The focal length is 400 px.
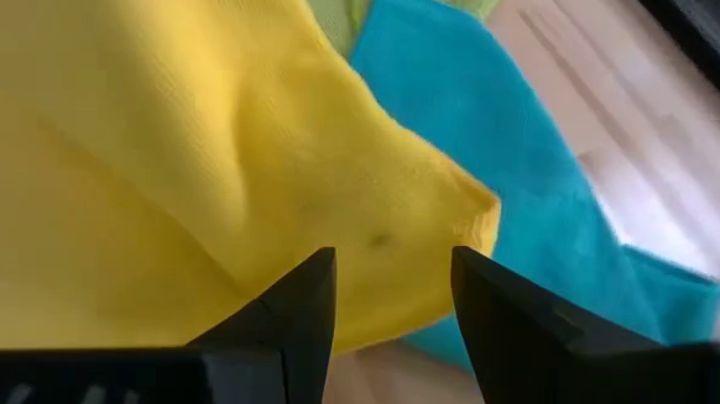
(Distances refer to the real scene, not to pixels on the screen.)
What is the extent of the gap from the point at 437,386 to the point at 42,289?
0.545ft

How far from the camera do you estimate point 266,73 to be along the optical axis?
0.154 m

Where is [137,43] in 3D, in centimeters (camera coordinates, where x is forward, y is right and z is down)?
(12.8, -7.2, -5.1)

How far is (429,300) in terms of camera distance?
6.29 inches

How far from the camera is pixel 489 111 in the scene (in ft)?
0.757

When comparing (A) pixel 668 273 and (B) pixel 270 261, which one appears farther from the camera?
(A) pixel 668 273

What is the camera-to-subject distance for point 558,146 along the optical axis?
8.56 inches

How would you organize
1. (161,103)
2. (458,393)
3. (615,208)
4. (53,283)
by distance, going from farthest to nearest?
(615,208) > (458,393) > (53,283) > (161,103)

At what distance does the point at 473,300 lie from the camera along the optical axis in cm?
9.0

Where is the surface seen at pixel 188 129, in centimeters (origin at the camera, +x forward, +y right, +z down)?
(13.7, -5.9, -2.5)

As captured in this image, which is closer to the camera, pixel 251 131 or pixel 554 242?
pixel 251 131

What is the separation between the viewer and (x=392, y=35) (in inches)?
9.37

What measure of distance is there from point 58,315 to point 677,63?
451 millimetres

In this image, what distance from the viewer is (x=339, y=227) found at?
0.501ft

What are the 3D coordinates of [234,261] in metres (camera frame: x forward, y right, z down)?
(0.156, -0.049, 0.023)

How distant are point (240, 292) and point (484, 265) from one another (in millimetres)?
115

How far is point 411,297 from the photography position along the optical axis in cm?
16.0

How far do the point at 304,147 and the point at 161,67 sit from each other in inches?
2.15

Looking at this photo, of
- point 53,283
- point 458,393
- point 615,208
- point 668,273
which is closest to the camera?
point 53,283

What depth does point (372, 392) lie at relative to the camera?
0.173 m

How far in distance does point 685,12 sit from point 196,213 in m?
0.418

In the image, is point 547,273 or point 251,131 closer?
point 251,131

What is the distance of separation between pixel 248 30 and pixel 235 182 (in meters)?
0.059
